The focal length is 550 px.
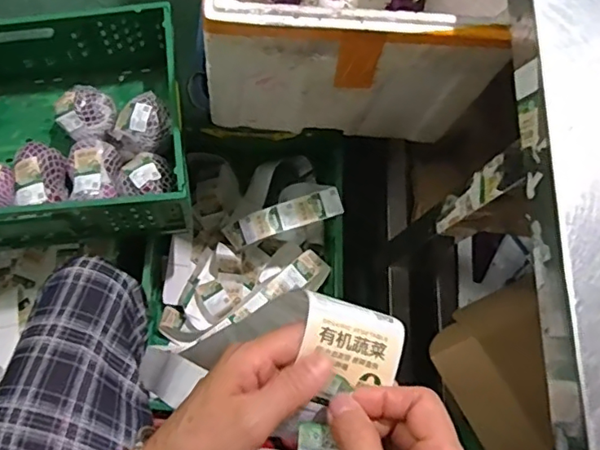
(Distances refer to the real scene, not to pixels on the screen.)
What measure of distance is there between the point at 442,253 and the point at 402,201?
0.134 meters

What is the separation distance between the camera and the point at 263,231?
3.720 ft

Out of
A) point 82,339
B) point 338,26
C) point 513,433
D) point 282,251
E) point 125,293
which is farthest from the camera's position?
point 282,251

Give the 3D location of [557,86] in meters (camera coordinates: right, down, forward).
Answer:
(0.246, -0.138, 0.588)

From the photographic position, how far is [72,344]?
548mm

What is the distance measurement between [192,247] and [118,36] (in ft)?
1.619

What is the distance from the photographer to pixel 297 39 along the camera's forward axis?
76.0 centimetres

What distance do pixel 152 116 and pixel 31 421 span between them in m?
0.640

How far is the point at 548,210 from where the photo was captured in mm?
567

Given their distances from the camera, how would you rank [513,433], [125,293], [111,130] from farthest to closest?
1. [111,130]
2. [513,433]
3. [125,293]

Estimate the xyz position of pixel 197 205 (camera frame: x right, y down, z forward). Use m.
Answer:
(-0.244, -0.047, 1.254)

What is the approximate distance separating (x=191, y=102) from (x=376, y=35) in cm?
47.5

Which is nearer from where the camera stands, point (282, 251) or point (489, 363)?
point (489, 363)

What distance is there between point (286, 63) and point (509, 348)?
56.3cm

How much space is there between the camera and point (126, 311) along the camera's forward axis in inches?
24.26

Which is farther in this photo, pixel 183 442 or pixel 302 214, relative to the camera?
pixel 302 214

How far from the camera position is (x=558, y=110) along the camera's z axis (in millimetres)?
581

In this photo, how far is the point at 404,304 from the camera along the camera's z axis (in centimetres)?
114.6

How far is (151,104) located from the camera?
3.283 ft

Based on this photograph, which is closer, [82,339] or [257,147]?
[82,339]

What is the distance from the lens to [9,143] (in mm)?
1087

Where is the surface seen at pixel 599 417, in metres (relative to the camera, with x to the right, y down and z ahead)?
(0.235, 0.154, 0.507)

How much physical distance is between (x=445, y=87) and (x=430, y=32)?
0.529 feet
